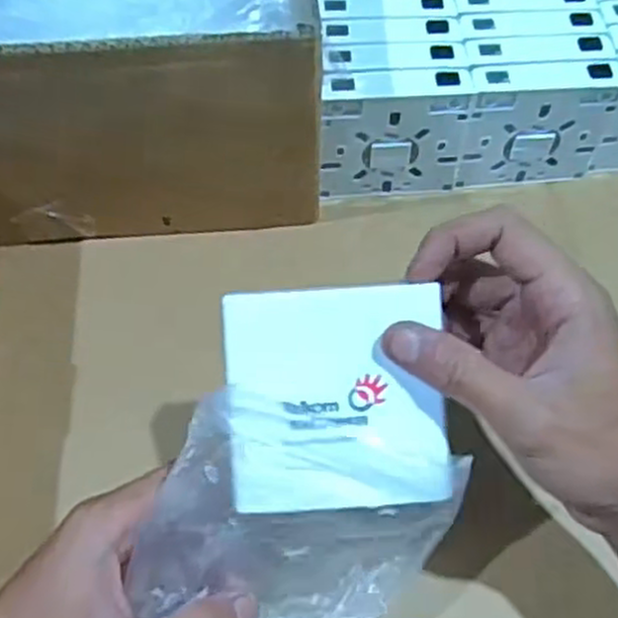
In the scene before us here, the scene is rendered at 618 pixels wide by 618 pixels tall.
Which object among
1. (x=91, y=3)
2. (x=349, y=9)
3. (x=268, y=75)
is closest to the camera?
(x=268, y=75)

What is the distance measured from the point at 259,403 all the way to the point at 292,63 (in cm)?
15.7

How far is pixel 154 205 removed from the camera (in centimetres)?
45.4

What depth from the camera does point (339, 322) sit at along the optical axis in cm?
30.5

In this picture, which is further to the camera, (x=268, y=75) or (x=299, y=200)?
(x=299, y=200)

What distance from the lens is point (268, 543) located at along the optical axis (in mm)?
322

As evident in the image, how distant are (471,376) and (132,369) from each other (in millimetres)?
226

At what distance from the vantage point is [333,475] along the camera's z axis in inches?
11.97

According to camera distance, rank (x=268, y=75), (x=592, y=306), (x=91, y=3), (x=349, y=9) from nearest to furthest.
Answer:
1. (x=592, y=306)
2. (x=268, y=75)
3. (x=91, y=3)
4. (x=349, y=9)

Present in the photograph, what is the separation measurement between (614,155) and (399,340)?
272 mm

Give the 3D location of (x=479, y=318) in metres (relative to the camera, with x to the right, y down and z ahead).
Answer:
(0.075, 0.004, 0.340)

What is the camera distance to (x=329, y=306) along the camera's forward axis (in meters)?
0.31

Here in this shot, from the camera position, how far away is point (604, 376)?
279 millimetres

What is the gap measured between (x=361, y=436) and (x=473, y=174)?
234 millimetres

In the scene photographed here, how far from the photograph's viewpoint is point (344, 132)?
1.442 ft

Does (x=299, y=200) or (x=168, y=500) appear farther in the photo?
(x=299, y=200)

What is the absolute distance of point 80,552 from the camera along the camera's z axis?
309 mm

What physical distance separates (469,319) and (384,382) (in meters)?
0.06

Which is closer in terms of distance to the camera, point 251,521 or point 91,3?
point 251,521

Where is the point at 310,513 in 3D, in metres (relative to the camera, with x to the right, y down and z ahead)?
(0.001, 0.081, 0.314)

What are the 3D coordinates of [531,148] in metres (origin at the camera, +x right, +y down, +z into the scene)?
(0.135, -0.097, 0.462)

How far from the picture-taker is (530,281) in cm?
30.3

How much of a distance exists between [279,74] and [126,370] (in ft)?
0.62
